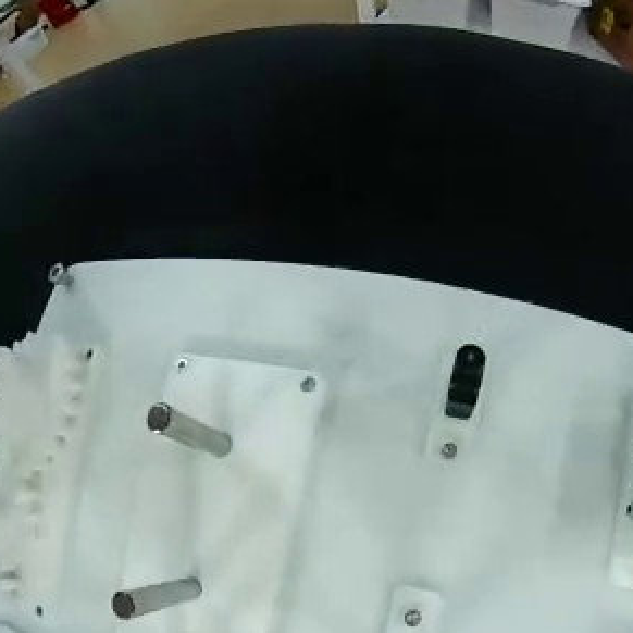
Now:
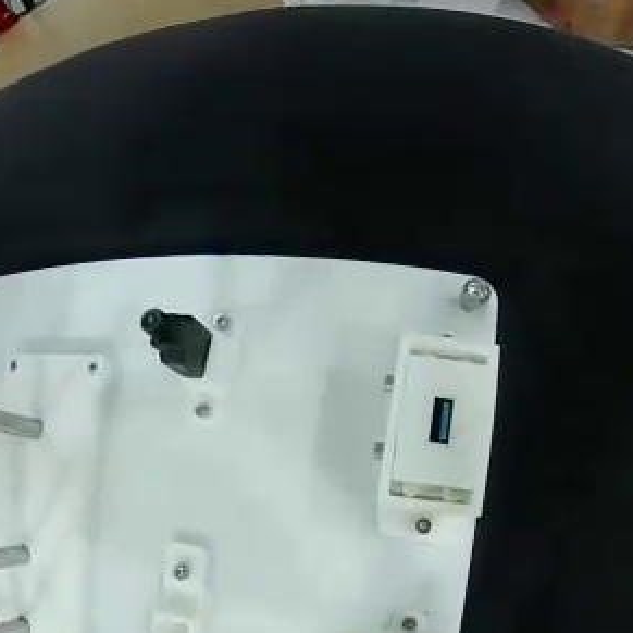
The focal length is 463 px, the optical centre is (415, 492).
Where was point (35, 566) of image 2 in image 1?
[208, 602]
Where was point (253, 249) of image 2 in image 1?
[476, 286]
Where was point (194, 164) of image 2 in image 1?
[390, 179]
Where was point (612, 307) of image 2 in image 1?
out of view
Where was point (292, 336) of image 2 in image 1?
[534, 386]
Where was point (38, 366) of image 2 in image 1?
[220, 371]
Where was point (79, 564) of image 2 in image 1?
[268, 601]
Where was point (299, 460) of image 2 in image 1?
[543, 510]
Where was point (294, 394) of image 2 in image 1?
[539, 445]
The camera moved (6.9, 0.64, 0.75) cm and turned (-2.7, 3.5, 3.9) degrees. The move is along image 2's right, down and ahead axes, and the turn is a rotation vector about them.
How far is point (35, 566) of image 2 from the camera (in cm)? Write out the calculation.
Match in image 1: (208, 602)
Lens distortion: too large to triangulate
Estimated depth ~ 13.4 cm
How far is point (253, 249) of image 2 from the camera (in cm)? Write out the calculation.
Match in image 1: (476, 286)
Lens distortion: too large to triangulate
Estimated depth ~ 15.0 cm
